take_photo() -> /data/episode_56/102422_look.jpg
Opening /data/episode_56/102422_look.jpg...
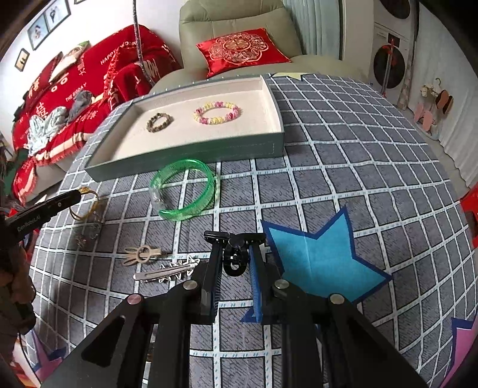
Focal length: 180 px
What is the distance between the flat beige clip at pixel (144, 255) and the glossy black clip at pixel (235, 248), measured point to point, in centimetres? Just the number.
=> 10.1
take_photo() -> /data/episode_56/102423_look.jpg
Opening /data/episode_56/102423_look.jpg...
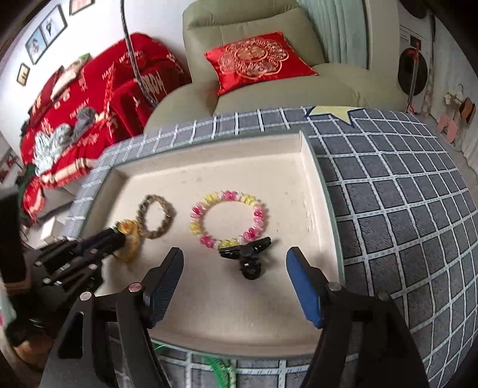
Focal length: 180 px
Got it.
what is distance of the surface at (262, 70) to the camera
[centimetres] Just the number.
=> 57.2
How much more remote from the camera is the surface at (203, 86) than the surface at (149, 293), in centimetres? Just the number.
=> 60.5
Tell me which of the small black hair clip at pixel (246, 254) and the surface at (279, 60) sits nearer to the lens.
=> small black hair clip at pixel (246, 254)
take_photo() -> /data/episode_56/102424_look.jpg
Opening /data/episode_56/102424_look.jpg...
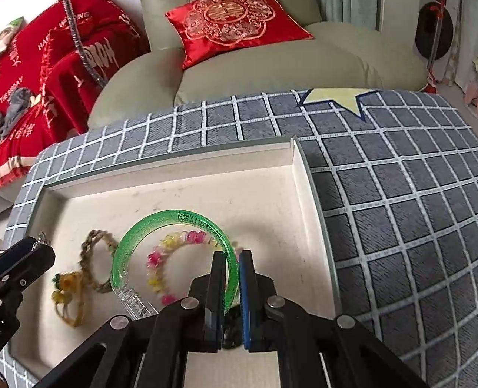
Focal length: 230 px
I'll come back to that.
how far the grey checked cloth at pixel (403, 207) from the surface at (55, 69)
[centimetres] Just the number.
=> 93.6
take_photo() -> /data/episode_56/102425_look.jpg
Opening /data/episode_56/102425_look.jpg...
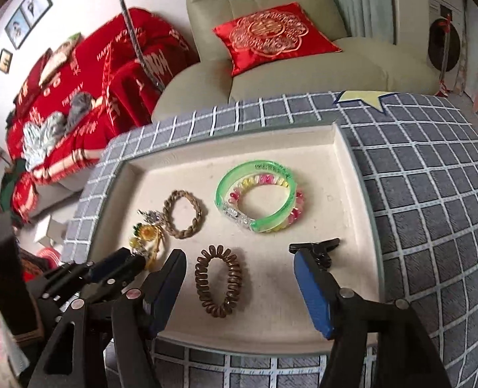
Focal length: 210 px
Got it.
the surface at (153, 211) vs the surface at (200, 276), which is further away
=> surface at (153, 211)
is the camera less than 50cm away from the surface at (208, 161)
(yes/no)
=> yes
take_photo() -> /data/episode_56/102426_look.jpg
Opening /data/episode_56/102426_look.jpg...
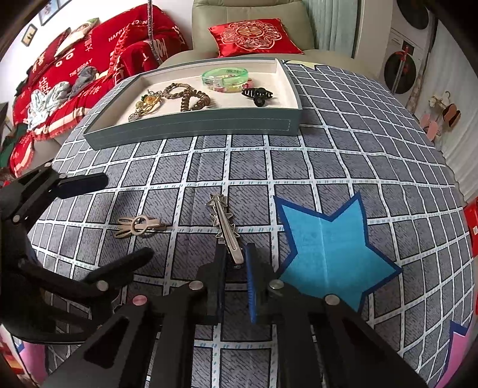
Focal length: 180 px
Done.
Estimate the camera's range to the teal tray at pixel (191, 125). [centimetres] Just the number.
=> 18.3
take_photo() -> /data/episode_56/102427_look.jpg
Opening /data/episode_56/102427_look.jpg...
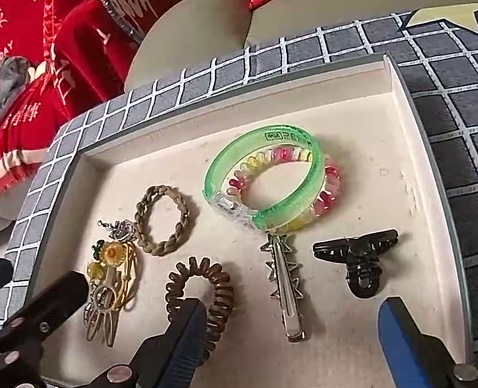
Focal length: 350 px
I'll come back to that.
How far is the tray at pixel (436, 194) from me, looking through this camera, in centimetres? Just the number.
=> 14.7
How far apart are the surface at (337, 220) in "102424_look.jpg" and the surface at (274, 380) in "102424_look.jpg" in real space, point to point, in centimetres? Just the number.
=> 12.7
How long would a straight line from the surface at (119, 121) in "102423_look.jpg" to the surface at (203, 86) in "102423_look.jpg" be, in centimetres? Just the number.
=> 40.5
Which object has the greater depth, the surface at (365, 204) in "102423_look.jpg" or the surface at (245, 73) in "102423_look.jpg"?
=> surface at (245, 73) in "102423_look.jpg"
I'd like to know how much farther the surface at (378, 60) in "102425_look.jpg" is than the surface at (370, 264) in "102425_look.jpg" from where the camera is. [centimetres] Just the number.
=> 32.7
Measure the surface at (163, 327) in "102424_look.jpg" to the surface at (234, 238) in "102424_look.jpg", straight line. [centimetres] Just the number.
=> 11.3
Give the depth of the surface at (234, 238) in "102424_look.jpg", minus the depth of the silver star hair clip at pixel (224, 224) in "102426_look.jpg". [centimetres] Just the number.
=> 3.2
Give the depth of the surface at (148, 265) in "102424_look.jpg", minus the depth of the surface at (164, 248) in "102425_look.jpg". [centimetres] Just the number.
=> -4.0
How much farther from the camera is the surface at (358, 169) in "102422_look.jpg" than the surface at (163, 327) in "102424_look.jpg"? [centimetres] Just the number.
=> 12.0
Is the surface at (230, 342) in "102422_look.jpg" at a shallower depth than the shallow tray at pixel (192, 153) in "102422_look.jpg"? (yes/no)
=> yes
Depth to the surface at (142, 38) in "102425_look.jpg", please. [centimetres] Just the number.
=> 82.4
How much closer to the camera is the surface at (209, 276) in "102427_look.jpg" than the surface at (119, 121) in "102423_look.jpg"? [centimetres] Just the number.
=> 46.2
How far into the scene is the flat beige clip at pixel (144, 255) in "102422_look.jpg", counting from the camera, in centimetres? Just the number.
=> 15.8
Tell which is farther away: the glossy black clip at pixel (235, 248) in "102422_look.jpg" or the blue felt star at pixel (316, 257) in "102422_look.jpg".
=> blue felt star
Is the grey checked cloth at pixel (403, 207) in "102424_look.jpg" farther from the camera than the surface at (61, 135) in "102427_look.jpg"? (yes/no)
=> no
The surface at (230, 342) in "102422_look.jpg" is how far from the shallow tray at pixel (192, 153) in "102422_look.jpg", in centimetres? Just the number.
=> 19.1
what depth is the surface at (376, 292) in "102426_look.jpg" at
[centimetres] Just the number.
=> 10.1
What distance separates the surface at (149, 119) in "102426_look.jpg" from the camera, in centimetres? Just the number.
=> 17.2
